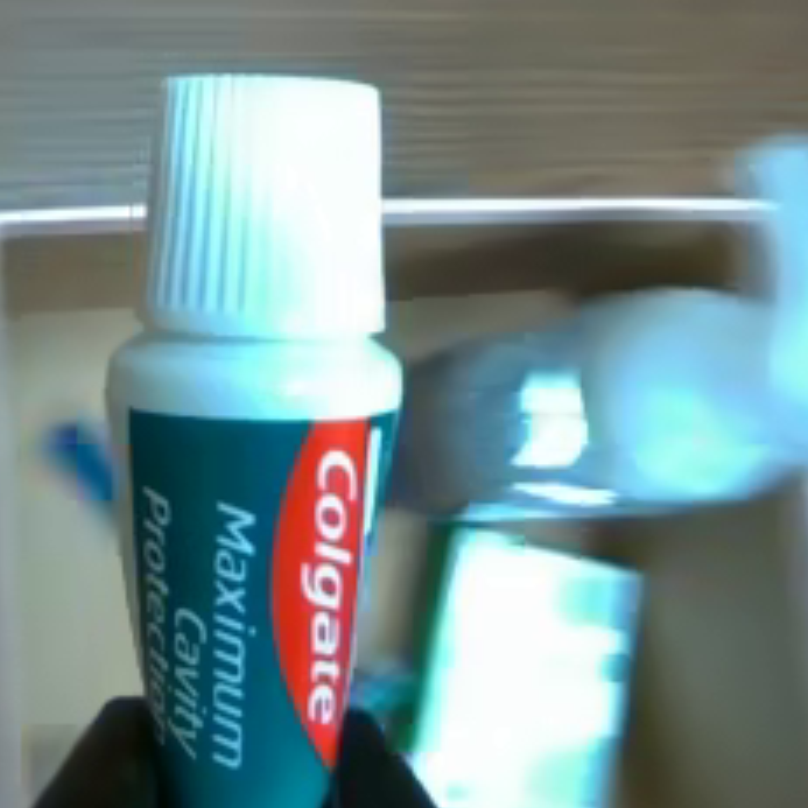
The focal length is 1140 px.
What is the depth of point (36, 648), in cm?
29.7
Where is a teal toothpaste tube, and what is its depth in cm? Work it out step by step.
Position in the image: (257, 376)
Opposite edges: (120, 524), (372, 524)
Apparent span = 372 - 120 = 252 px
True span: about 1.7 cm
Distance from the camera = focal length * true span / apparent span = 1140 * 1.7 / 252 = 7.7 cm
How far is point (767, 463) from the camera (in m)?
0.209
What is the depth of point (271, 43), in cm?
34.1
